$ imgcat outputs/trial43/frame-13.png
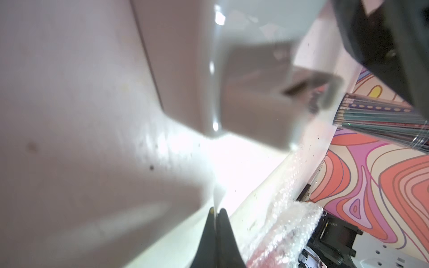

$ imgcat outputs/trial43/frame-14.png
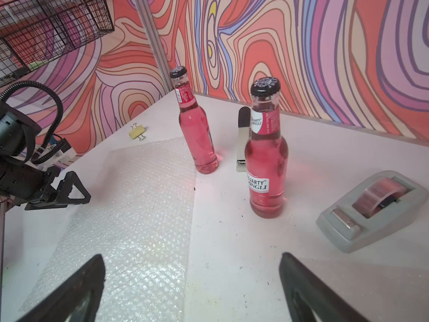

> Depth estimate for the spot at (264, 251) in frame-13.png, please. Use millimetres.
195 mm
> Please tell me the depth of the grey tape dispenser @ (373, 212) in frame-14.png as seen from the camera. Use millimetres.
267 mm
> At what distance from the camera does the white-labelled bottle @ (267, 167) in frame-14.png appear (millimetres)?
239 mm
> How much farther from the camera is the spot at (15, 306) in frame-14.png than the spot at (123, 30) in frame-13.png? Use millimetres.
243 mm
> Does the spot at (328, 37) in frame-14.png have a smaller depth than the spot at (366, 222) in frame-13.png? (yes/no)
Yes
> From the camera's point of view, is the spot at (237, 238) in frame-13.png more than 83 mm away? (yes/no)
Yes
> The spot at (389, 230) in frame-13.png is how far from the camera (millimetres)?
539 mm
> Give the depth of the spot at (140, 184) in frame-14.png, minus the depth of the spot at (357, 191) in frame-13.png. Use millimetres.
-142 mm
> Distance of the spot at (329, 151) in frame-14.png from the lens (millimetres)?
403 mm
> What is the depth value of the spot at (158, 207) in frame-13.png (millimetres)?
72 mm
